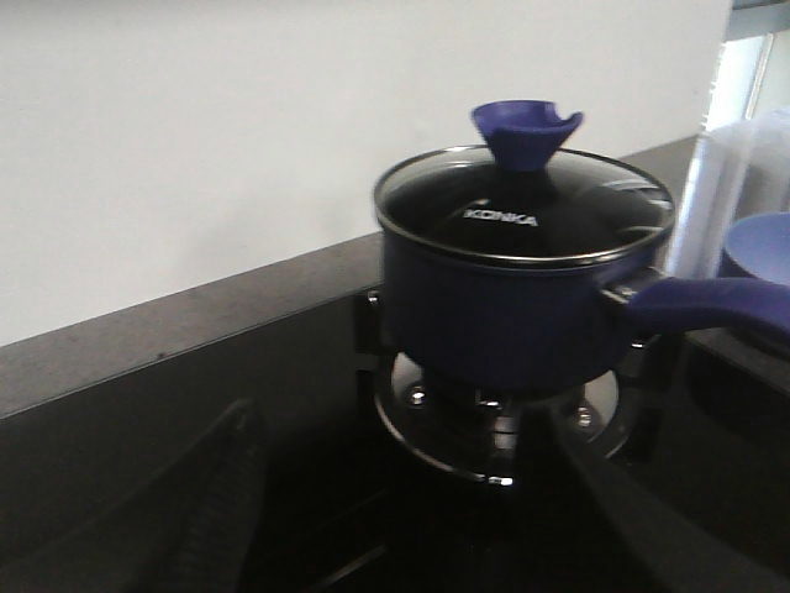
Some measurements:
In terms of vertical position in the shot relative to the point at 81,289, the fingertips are further down.
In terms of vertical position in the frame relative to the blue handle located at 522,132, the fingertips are further down.
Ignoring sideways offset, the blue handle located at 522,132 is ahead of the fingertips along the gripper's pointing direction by 21.5 centimetres.
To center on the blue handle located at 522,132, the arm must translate right.
